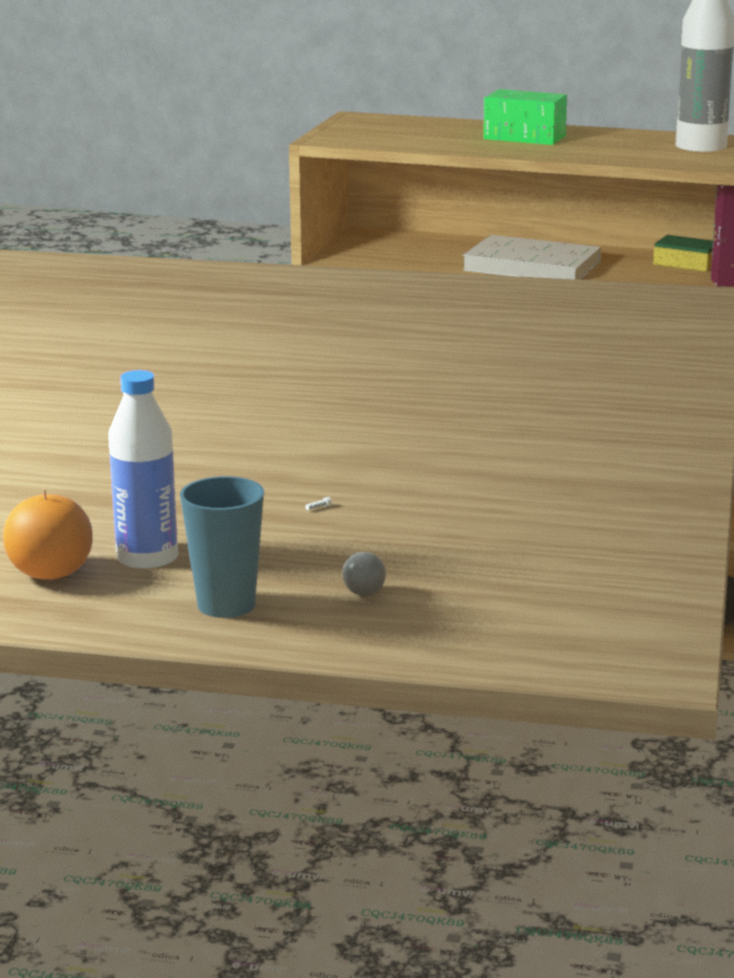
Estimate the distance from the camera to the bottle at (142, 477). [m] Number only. 1.77
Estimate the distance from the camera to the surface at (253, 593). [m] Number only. 1.72
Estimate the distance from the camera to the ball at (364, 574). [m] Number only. 1.72
